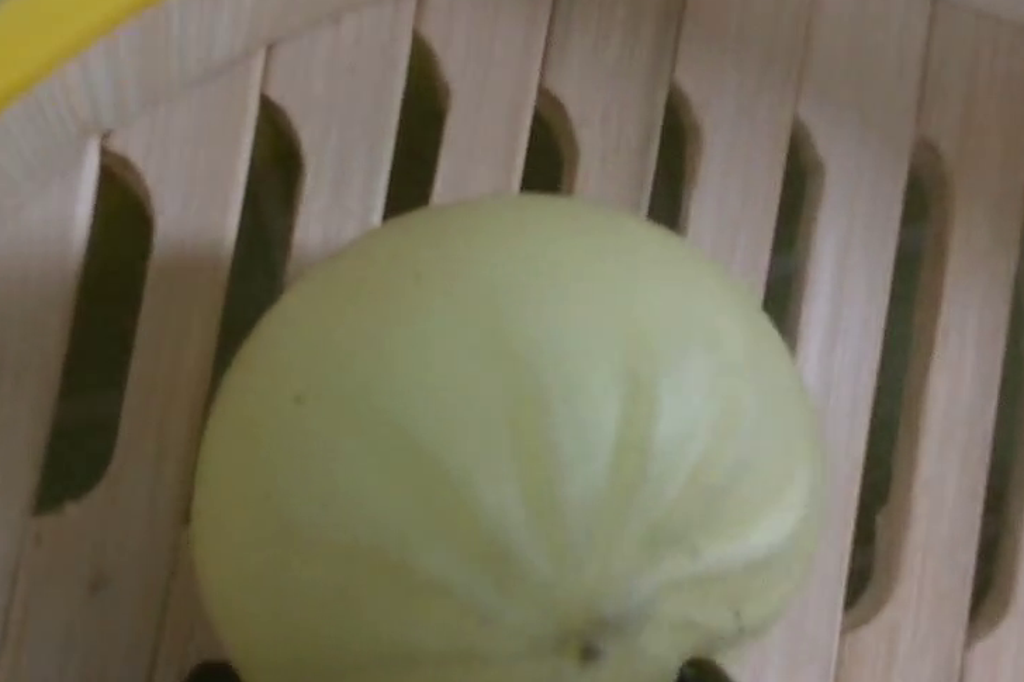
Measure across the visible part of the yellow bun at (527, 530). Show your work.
Actual span ≈ 4.6 cm
Opposite edges: (279, 300), (678, 669)
Apparent span = √((678 - 279)² + (669 - 300)²) = 543 px
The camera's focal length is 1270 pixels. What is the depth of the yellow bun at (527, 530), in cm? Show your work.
Distance = focal length × actual span / apparent span = 1270 × 4.6 / 543 = 10.8 cm
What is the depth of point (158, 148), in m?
0.13
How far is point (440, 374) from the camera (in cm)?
10.1
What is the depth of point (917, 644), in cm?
15.2
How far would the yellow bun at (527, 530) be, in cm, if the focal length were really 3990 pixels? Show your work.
Distance = focal length × actual span / apparent span = 3990 × 4.6 / 543 = 33.8 cm
